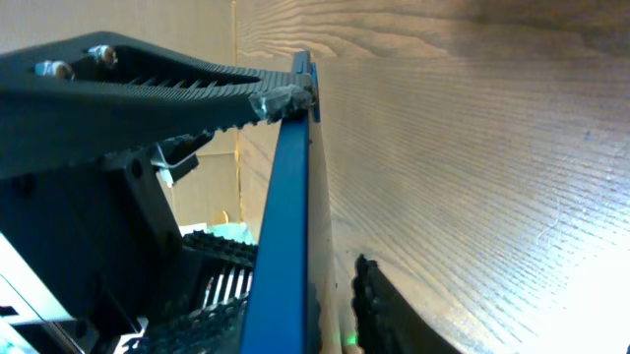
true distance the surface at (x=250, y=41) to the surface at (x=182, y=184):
42.1 cm
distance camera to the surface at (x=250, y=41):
65.9 cm
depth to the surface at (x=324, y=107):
39.3 cm
